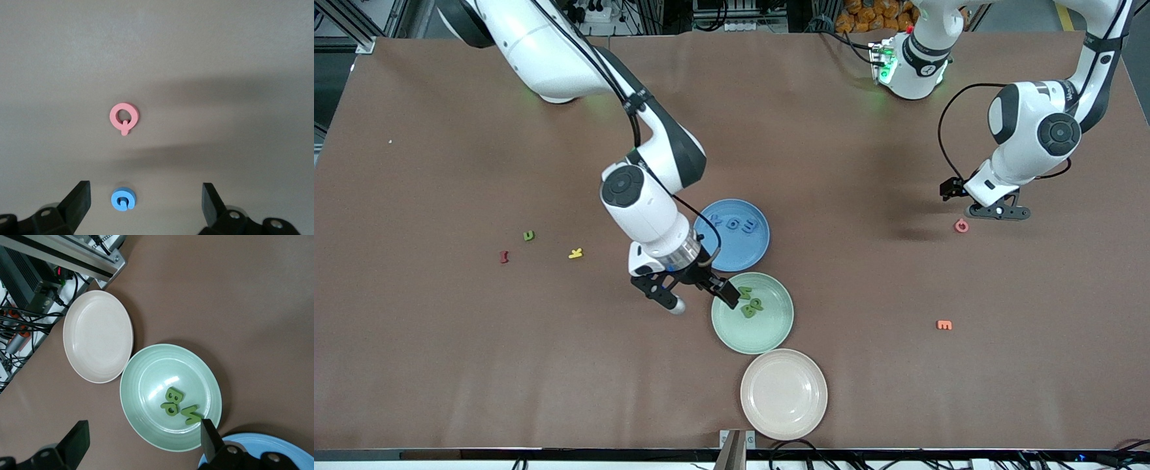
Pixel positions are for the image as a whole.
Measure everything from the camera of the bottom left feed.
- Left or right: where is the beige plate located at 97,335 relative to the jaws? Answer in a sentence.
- With the gripper as reference, the beige plate located at 97,335 sits to the left.
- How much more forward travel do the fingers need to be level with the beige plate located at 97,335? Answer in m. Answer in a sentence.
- Along where the gripper points, the separation between its tips and the beige plate located at 97,335 is 0.276 metres.
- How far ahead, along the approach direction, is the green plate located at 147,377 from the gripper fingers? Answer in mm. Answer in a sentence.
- Along the tool axis, the green plate located at 147,377 sits beyond the tool tip by 213 millimetres.
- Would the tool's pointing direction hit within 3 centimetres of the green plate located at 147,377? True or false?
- true
